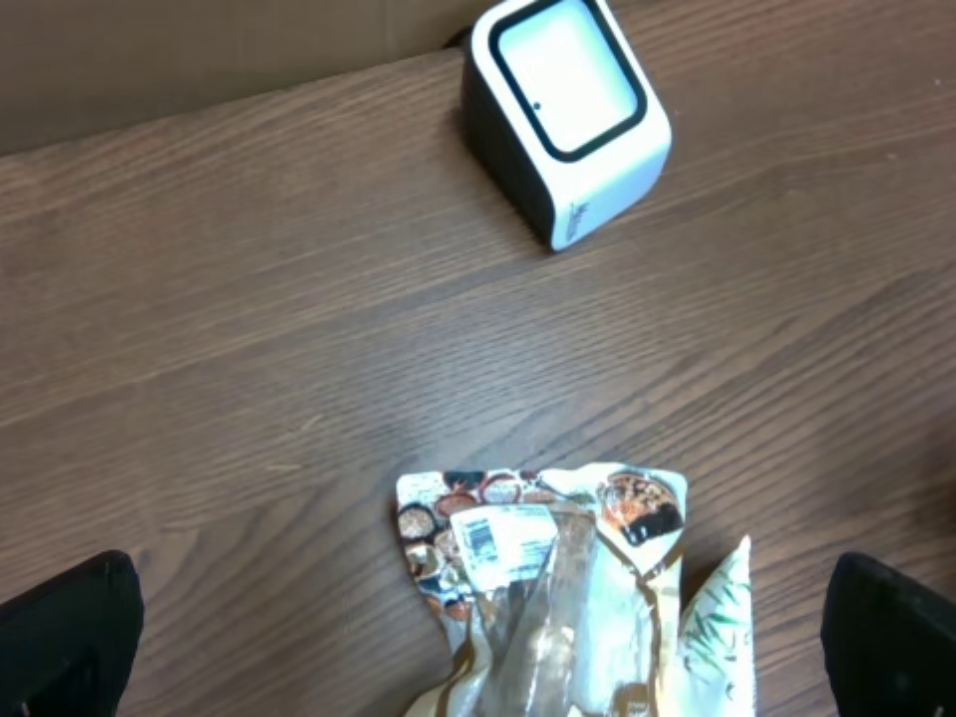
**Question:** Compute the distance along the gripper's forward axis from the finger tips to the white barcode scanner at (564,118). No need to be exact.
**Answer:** About 30 centimeters.

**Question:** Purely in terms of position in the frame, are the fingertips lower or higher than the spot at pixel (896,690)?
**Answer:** In the frame, the fingertips appear higher than the spot at pixel (896,690).

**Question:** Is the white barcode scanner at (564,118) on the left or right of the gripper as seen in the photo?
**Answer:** From what I can see, right.

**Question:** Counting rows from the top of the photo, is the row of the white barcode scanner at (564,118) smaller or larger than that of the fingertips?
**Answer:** The row number is smaller for the white barcode scanner at (564,118).

